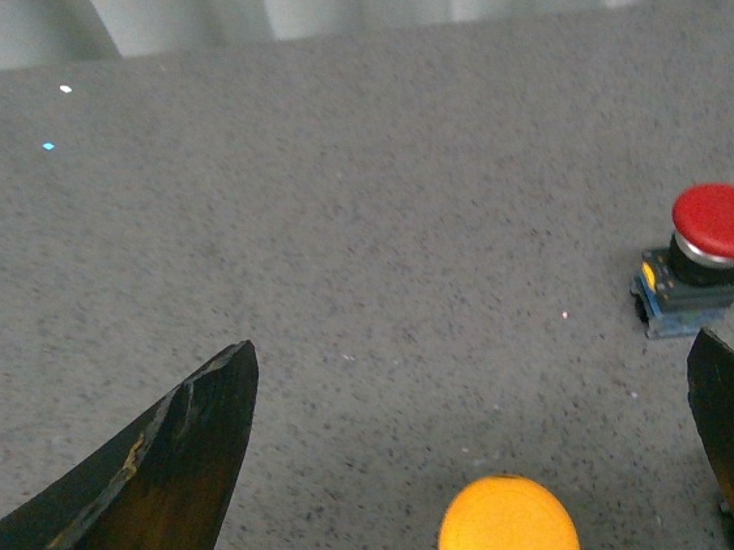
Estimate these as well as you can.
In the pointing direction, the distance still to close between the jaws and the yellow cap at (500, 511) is 9 mm.
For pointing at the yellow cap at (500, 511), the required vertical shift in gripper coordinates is down.
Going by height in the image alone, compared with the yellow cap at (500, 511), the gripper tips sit higher.
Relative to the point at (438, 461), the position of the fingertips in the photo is higher.
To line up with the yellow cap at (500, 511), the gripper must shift right.
